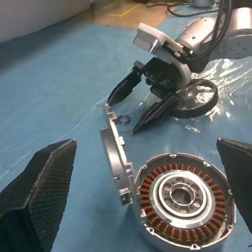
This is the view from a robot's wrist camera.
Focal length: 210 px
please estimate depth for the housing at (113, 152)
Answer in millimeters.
Around 165 mm

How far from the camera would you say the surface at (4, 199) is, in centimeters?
Around 6.1 cm

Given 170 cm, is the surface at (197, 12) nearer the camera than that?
Yes

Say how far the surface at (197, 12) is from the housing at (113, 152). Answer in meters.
Around 0.769 m

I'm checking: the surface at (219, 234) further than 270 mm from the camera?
No

